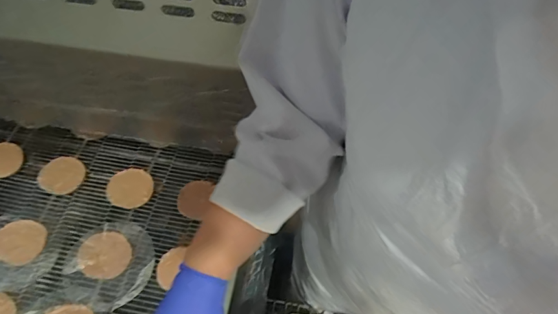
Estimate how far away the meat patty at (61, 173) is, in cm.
59.5
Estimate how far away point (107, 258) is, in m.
0.523
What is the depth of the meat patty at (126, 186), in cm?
58.5
